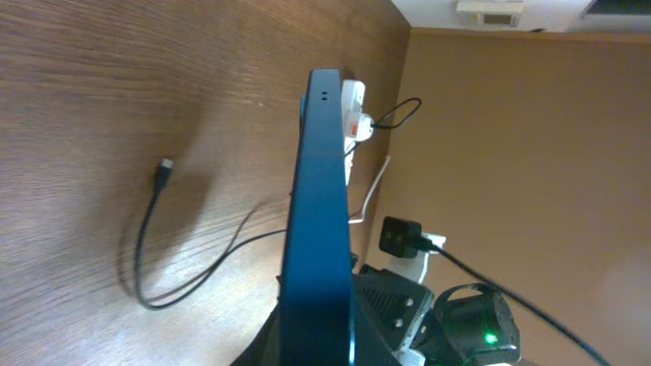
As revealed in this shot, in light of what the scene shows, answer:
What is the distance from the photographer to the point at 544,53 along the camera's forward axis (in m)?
0.80

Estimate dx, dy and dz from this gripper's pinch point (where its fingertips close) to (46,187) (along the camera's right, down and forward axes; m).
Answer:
(-0.189, -0.031, 0.127)

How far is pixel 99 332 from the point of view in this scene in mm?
283

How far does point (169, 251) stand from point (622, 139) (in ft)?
3.05

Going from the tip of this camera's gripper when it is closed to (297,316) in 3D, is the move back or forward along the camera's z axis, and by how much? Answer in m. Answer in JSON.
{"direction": "back", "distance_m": 0.035}

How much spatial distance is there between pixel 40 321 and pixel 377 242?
89.2 cm

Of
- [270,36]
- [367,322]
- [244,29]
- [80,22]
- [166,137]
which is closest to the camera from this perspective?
[367,322]

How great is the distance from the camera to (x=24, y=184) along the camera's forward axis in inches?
8.31

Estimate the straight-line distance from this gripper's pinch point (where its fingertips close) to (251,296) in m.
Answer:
0.43

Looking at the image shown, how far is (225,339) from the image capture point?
45.9cm

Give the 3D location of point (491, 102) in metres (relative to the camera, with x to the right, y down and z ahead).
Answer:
(0.430, -0.211, 0.851)

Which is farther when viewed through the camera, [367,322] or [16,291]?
[16,291]

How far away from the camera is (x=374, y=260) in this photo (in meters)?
1.06

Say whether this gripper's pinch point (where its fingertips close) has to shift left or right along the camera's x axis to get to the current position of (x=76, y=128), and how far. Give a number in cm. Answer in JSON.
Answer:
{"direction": "left", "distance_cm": 17.5}

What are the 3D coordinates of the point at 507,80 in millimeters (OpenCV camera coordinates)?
(460, -261, 833)

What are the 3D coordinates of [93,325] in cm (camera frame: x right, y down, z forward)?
(-19.7, 12.0, 27.6)

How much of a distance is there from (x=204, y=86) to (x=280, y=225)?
260mm

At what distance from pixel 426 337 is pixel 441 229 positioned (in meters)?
0.61

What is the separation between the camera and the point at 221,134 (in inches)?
14.15

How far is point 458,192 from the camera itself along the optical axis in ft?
2.97

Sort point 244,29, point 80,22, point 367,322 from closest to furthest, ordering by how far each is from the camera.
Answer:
point 367,322, point 80,22, point 244,29

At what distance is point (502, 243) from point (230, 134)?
2.563 ft

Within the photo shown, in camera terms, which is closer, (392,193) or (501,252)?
(501,252)

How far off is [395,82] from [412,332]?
732 mm

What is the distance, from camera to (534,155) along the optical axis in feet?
2.66

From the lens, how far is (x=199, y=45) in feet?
1.00

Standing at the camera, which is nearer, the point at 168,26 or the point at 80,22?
the point at 80,22
